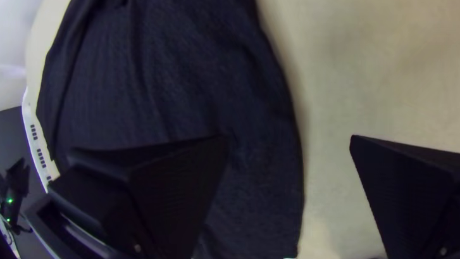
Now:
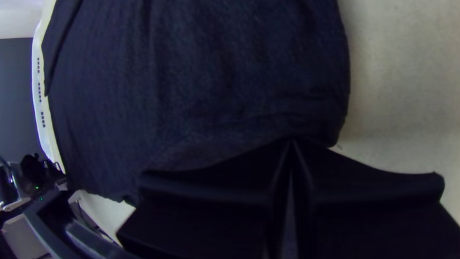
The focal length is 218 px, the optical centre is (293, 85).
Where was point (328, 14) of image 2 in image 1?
[267, 55]
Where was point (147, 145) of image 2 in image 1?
hidden
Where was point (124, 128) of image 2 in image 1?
hidden
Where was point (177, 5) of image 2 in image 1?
[164, 67]
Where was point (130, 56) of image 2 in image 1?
[136, 110]
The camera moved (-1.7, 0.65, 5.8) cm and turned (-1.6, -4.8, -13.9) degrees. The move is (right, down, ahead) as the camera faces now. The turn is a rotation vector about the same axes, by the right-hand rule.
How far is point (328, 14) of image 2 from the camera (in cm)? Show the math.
Same point in image 1: (267, 55)
Lens distortion: small
With the camera's turn undone = (267, 55) rotated by (1.6, 4.8, 13.9) degrees = (294, 46)
Disparity in x = 294 - 328 = -34 px
Pixels from centre = 294 - 293 = 1 px
Depth = (focal length * move right - pixels from centre * move ahead) / disparity = (218 * (-1.7) - 1 * 5.8) / (-34) = (-370.6 - 5.8) / (-34) = -376.4 / (-34) = 11.1 cm
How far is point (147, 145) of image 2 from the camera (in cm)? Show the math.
Same point in image 1: hidden, so can't triangulate
Estimated depth: about 14.8 cm
